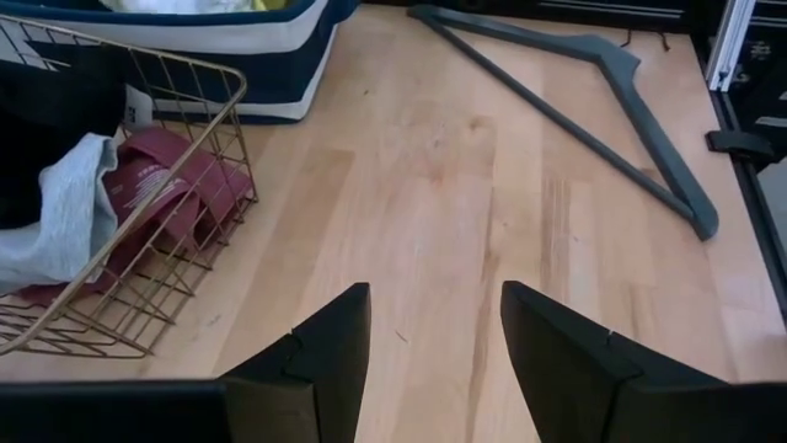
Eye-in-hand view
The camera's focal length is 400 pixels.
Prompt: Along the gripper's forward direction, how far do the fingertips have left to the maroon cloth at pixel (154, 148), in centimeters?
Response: About 21.5 cm.

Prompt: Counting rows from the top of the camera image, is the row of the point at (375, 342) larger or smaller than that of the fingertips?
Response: The row number is larger for the point at (375, 342).

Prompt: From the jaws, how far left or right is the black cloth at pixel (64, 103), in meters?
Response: 0.249 m to the left, roughly.

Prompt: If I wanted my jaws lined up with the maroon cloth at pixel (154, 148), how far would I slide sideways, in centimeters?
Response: Probably 20.2 cm to the left.

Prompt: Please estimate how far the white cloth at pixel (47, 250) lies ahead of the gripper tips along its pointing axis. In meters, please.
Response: 0.136 m more.

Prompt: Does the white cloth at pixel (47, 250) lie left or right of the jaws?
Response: Should be left.

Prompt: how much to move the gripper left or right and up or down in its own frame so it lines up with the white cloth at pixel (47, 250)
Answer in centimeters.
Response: It's 23.6 cm to the left and 4.6 cm down in the gripper's frame.

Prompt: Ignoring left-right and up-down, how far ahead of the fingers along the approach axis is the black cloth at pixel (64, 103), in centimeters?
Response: Still 19.7 cm.

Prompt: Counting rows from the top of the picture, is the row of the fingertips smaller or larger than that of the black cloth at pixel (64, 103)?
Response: The row number is larger for the fingertips.

